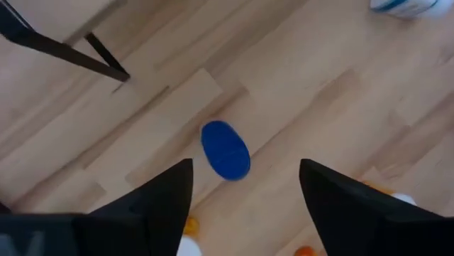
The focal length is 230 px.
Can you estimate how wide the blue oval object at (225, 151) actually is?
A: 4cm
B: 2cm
A
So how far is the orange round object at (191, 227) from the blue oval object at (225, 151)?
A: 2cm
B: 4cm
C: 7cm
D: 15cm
D
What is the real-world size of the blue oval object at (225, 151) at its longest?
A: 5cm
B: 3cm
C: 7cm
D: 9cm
C
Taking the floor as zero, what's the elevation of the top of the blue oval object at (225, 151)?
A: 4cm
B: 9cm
B
